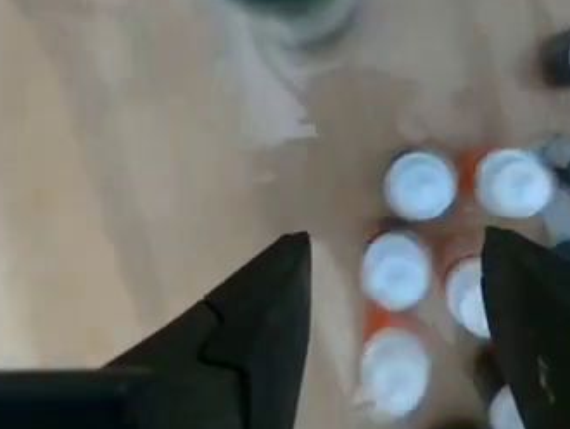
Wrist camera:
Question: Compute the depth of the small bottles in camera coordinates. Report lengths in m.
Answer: 0.168

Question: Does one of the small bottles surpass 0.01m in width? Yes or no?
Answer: yes

